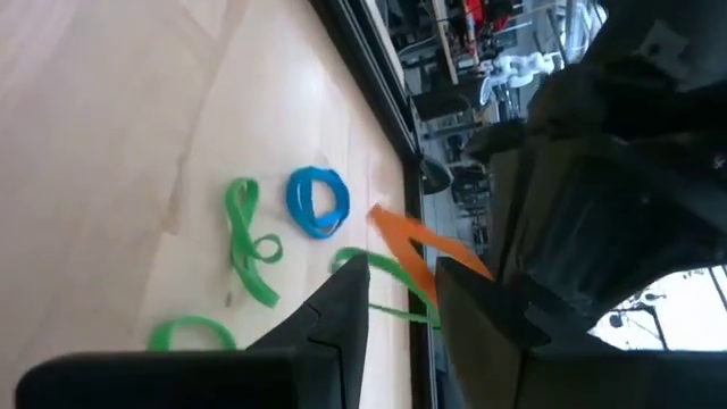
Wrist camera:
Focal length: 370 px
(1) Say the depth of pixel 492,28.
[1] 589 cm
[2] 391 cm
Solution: [2] 391 cm
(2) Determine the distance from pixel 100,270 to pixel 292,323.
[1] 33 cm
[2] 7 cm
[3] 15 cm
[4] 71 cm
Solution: [2] 7 cm
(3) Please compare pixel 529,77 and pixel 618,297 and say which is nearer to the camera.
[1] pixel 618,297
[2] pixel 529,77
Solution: [1] pixel 618,297
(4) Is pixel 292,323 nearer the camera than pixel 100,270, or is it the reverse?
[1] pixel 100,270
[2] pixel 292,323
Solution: [2] pixel 292,323
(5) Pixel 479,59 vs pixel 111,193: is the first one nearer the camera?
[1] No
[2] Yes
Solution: [1] No
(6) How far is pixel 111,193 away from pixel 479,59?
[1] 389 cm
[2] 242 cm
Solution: [1] 389 cm
